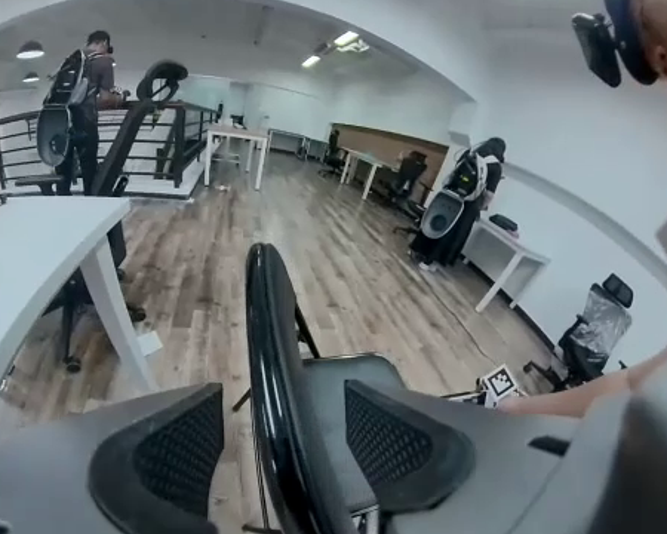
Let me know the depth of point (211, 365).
2.7 ft.

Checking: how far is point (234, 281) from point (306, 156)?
18.6 ft.

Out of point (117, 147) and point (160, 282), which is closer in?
Point (117, 147).

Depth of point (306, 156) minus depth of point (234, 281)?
15.3 ft.

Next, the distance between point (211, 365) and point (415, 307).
5.0 ft.

